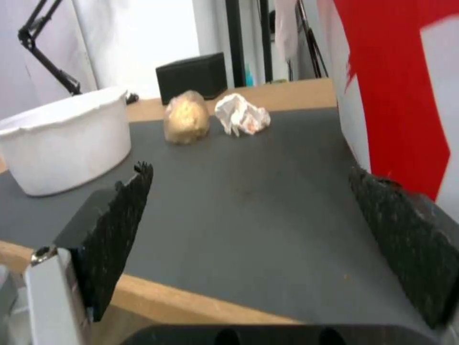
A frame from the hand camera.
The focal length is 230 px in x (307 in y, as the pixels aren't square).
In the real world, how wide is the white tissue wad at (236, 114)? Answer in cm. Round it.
7 cm
